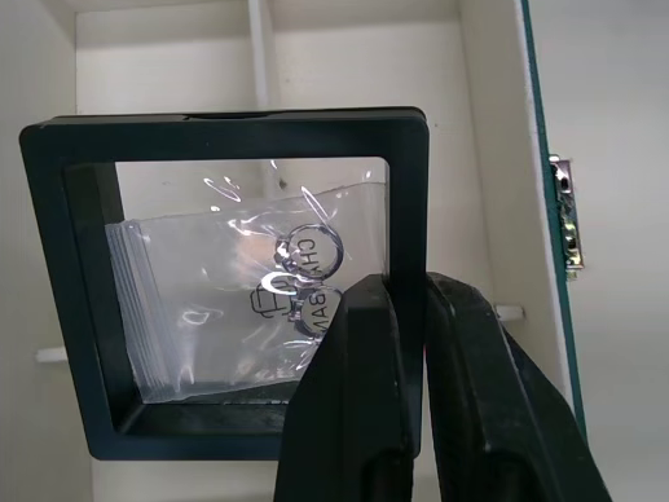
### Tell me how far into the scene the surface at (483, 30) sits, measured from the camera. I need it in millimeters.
182 millimeters

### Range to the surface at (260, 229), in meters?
0.106 meters

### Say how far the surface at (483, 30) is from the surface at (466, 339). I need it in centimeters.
14.9 centimeters

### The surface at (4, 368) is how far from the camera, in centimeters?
15.7 centimeters

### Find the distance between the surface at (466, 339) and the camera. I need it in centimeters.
7.1 centimeters

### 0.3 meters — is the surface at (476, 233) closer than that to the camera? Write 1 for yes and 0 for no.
1

